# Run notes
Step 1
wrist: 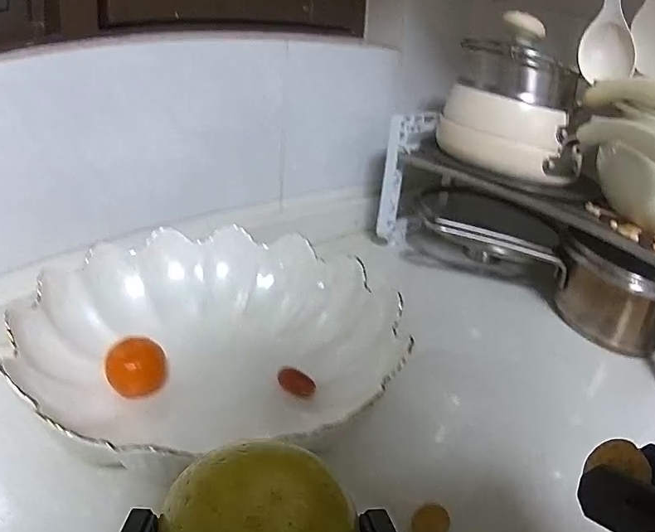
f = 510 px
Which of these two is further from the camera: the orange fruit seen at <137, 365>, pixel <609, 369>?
pixel <609, 369>
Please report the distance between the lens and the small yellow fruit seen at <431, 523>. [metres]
approximately 0.262 m
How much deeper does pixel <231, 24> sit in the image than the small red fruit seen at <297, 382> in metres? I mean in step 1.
approximately 0.169 m
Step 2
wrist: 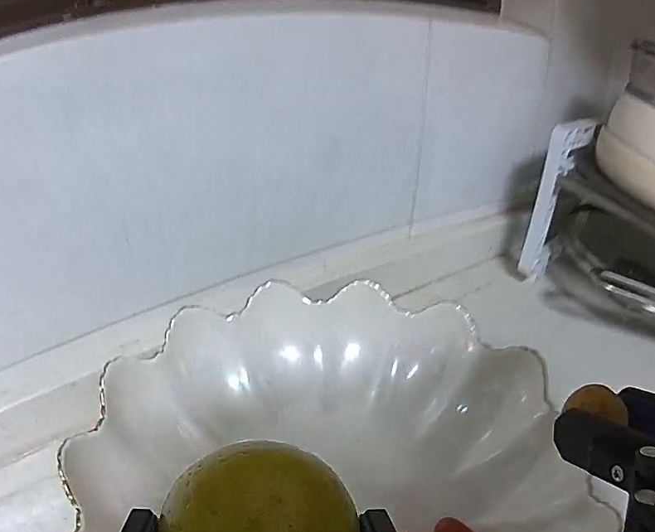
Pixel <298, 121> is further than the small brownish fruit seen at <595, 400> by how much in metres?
approximately 0.174 m
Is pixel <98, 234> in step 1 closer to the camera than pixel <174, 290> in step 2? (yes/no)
no
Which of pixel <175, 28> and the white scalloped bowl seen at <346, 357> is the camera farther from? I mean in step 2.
the white scalloped bowl seen at <346, 357>
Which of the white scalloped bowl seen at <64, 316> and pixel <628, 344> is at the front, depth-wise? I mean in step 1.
the white scalloped bowl seen at <64, 316>
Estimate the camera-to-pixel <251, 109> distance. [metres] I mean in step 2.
approximately 0.309 m
